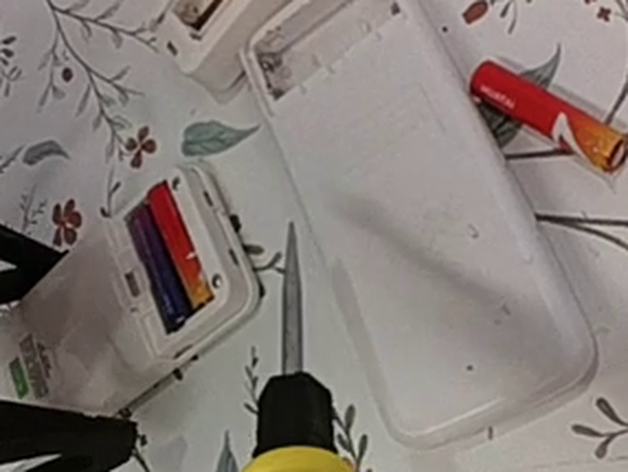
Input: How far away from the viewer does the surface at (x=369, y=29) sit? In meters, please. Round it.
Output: 0.20 meters.
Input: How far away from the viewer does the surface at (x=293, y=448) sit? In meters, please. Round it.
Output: 0.11 meters.
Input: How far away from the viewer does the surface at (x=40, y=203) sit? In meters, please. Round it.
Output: 0.29 meters.
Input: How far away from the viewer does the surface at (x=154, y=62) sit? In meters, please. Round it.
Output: 0.27 meters.
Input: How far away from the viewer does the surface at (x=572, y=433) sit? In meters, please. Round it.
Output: 0.17 meters.
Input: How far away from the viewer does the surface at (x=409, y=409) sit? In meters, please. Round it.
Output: 0.17 meters.
